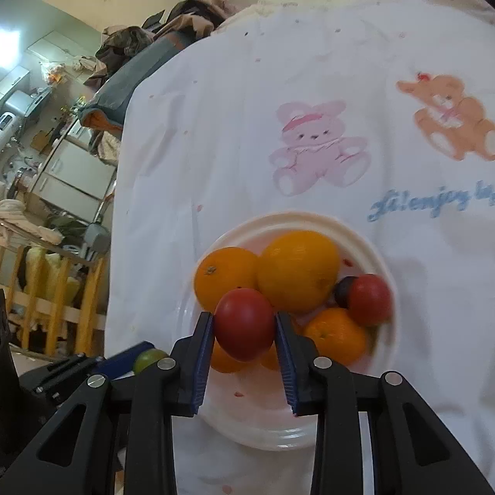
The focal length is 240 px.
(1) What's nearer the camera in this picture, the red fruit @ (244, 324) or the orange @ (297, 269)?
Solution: Checking the red fruit @ (244, 324) against the orange @ (297, 269), the one with less depth is the red fruit.
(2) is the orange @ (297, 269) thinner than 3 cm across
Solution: nope
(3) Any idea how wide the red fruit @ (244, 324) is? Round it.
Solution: To grasp the red fruit @ (244, 324), the gripper must open about 3 cm.
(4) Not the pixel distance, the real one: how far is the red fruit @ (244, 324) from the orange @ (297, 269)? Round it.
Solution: The straight-line distance between the red fruit @ (244, 324) and the orange @ (297, 269) is 6 cm.
